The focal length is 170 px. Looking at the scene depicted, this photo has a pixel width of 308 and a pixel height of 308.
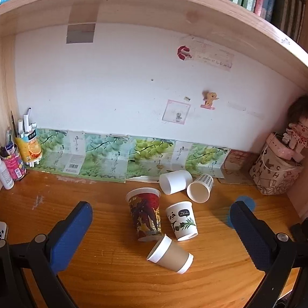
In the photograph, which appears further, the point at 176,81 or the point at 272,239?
the point at 176,81

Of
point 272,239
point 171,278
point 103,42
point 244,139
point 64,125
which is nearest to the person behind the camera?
point 272,239

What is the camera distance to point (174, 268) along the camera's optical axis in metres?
0.277

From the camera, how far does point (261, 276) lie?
0.925 ft

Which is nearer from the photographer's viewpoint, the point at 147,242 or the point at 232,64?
the point at 147,242

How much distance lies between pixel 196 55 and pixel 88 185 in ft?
1.583

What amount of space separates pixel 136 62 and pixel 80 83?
0.170 meters

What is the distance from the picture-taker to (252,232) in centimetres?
7.1

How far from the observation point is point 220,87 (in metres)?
0.435

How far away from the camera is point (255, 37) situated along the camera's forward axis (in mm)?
264

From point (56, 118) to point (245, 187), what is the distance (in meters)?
0.731

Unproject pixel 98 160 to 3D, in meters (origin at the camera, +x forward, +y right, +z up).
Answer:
(0.554, -0.194, -0.022)

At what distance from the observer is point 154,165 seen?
23.05 inches

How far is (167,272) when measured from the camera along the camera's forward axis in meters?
0.300

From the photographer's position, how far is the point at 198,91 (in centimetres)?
44.5

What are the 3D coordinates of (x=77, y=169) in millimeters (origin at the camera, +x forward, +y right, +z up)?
(500, -253, -50)

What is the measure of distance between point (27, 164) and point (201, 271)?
1.997 feet
